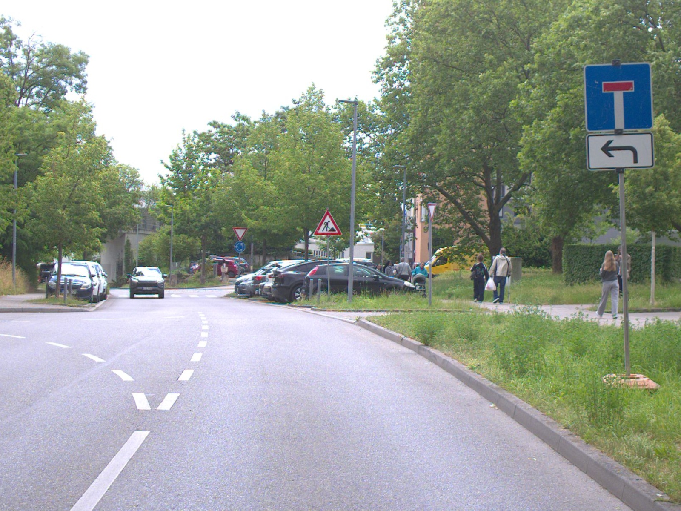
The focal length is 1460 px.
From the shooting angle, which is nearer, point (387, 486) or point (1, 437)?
point (387, 486)

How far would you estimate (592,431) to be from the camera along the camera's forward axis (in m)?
10.5

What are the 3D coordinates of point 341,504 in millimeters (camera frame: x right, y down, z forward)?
(5, 1443, 8532)

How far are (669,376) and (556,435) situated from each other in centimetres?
277

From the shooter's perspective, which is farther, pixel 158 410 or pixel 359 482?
pixel 158 410

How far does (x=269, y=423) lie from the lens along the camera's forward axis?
12181 millimetres

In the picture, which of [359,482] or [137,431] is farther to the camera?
[137,431]

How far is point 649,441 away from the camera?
1000 cm

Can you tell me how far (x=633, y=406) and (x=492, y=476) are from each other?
156 cm

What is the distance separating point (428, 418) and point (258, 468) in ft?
10.5

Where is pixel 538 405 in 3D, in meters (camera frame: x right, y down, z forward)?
(1.71, 1.28, 12.59)

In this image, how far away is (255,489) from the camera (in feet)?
29.5

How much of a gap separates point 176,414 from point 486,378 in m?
4.09

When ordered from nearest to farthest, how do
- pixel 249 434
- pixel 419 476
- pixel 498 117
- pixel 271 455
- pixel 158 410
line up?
1. pixel 419 476
2. pixel 271 455
3. pixel 249 434
4. pixel 158 410
5. pixel 498 117

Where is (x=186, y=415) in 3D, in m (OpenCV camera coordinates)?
(-1.33, 1.38, 12.61)

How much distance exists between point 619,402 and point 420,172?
6889 cm

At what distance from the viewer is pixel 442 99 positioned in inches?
2862

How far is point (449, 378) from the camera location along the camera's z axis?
16838 mm

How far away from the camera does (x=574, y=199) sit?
181 feet

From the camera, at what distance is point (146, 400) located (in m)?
13.8

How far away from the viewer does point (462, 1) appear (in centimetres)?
6971

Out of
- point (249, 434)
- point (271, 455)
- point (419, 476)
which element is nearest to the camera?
point (419, 476)

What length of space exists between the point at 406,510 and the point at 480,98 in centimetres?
6347
